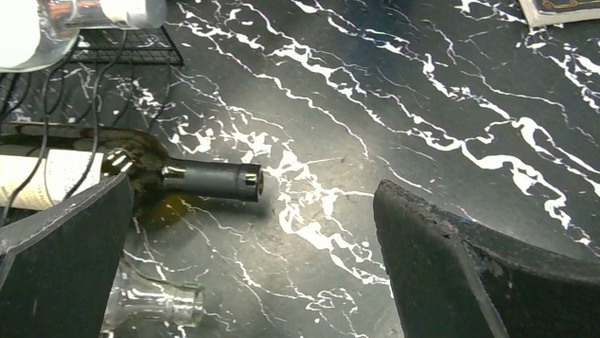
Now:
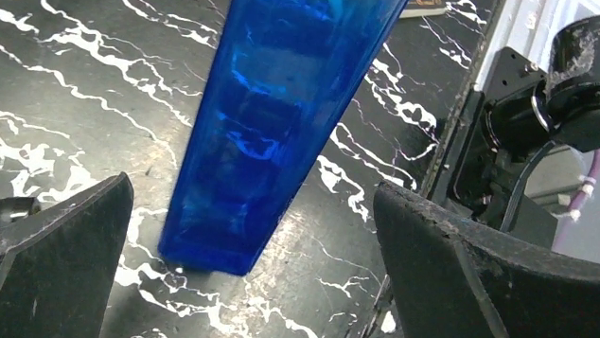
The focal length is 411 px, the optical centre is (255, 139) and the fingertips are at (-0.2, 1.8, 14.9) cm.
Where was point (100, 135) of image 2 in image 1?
[306, 128]
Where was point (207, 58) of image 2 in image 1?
[400, 65]
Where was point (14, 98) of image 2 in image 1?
[246, 98]
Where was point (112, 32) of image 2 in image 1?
[318, 46]
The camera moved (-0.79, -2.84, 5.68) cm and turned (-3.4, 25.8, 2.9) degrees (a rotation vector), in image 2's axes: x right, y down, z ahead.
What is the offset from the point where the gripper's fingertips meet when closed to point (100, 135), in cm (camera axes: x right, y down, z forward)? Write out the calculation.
Match in image 1: (306, 128)
Lens distortion: small
With the camera's turn undone = (306, 128) rotated by (3.4, -25.8, -2.9) degrees = (114, 104)
Parallax in y = 104 - 135 = -31 px
Pixels from centre = 104 - 139 = -35 px
Depth = (focal length * move down - pixels from centre * move ahead) / parallax = (411 * (-2.84) - (-35) * 5.68) / (-31) = (-1167.24 - (-198.8)) / (-31) = -968.44 / (-31) = 31.2 cm
Right of the camera = (x - centre x) * depth / focal length = (100 - 255) * 31.2 / 411 = -11.8 cm
Down from the camera = (y - centre y) * depth / focal length = (135 - 139) * 31.2 / 411 = -0.3 cm
Offset = (right, down, depth) - fingertips = (-11.8, -0.3, 31.2) - (-0.2, 1.8, 14.9) = (-11.6, -2.1, 16.3) cm
Between the fingers? no
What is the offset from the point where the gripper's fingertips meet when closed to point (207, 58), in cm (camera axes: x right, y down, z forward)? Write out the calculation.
Match in image 1: (400, 65)
Lens distortion: small
With the camera's turn undone = (400, 65) rotated by (3.4, -25.8, -2.9) degrees = (205, 41)
Parallax in y = 41 - 58 = -17 px
Pixels from centre = 41 - 139 = -98 px
Depth = (focal length * move down - pixels from centre * move ahead) / parallax = (411 * (-2.84) - (-98) * 5.68) / (-17) = (-1167.24 - (-556.64)) / (-17) = -610.6 / (-17) = 35.9 cm
Right of the camera = (x - centre x) * depth / focal length = (207 - 255) * 35.9 / 411 = -4.2 cm
Down from the camera = (y - centre y) * depth / focal length = (58 - 139) * 35.9 / 411 = -7.1 cm
Offset = (right, down, depth) - fingertips = (-4.2, -7.1, 35.9) - (-0.2, 1.8, 14.9) = (-4.0, -8.9, 21.0) cm
Between the fingers? no
